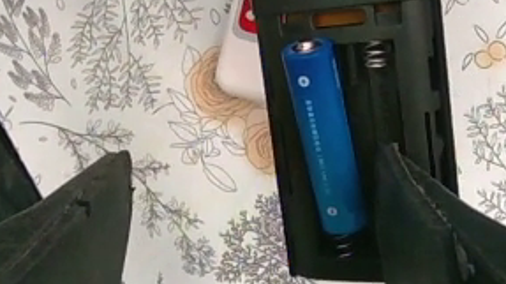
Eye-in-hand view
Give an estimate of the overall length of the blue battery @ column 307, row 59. 4.2 centimeters
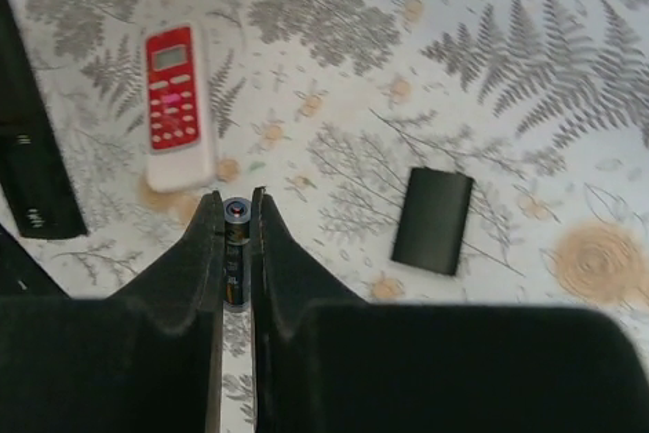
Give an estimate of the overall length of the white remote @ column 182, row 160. 12.8 centimeters
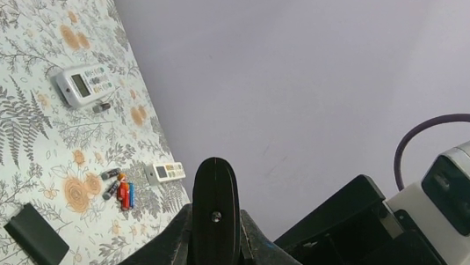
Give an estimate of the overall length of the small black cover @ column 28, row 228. 6.0 centimeters
